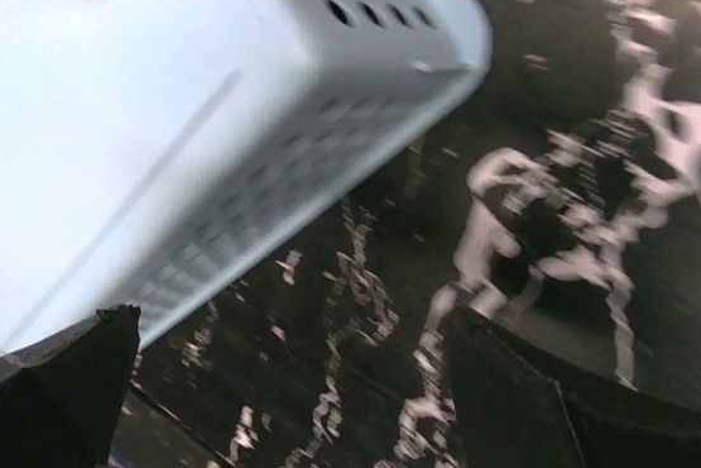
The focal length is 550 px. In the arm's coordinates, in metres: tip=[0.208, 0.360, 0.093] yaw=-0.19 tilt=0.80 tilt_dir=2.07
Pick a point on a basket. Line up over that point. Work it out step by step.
Basket: pixel (85, 114)
Going straight down, the gripper lands at: (398, 252)
Offset right in the image ≈ -0.056 m
Offset up in the image ≈ 0.053 m
Image right, in the arm's axes = (cos(yaw), sin(yaw)) = (cos(-0.19), sin(-0.19)) = (0.982, -0.189)
Image up, in the arm's axes = (-sin(yaw), cos(yaw)) = (0.189, 0.982)
Move = offset right × image right + offset up × image up = -0.056 × (0.982, -0.189) + 0.053 × (0.189, 0.982) = (-0.045, 0.063) m
New position = tip + move = (0.208, 0.360) + (-0.045, 0.063) = (0.163, 0.423) m
Length of the move = √((-0.045)² + 0.063²) = 0.077 m
Already lined up (within 0.02 m)? 0.077 ≥ 0.02, so no
